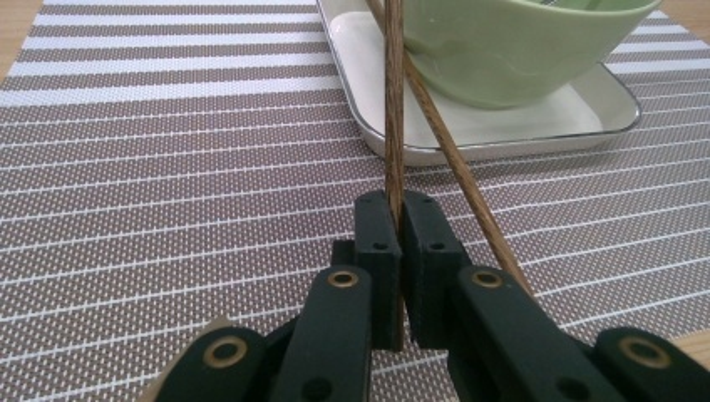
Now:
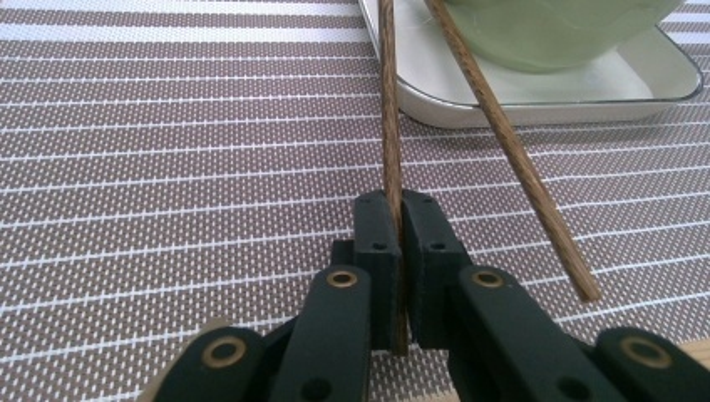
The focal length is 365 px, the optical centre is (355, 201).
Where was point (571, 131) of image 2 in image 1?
[529, 162]
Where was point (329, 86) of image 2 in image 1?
[308, 132]
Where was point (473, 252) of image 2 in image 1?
hidden
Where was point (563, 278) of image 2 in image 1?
hidden
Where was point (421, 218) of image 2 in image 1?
on the gripper
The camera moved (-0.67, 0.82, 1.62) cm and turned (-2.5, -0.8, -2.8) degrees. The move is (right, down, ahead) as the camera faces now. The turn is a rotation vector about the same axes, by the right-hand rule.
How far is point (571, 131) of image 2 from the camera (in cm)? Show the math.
Match in image 1: (529, 162)
Lens distortion: small
Corrected for the turn = (529, 162) rotated by (2.5, 0.8, 2.8) degrees = (538, 154)
Disparity in x = 538 − 571 = -33 px
Pixels from centre = 538 − 355 = 183 px
Depth = (focal length × move right − pixels from centre × move ahead) / disparity = (365 × (-0.67) − 183 × 1.62) / (-33) = (-244.55 − 296.46) / (-33) = -541.01 / (-33) = 16.4 cm
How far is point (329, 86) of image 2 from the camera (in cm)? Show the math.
Match in image 1: (308, 132)
Lens distortion: small
Corrected for the turn = (308, 132) rotated by (2.5, 0.8, 2.8) degrees = (317, 113)
Disparity in y = 113 − 86 = 27 px
Pixels from centre = 113 − 201 = -88 px
Depth = (focal length × move down − pixels from centre × move ahead) / disparity = (365 × 0.82 − (-88) × 1.62) / 27 = (299.3 − (-142.56)) / 27 = 441.86 / 27 = 16.4 cm
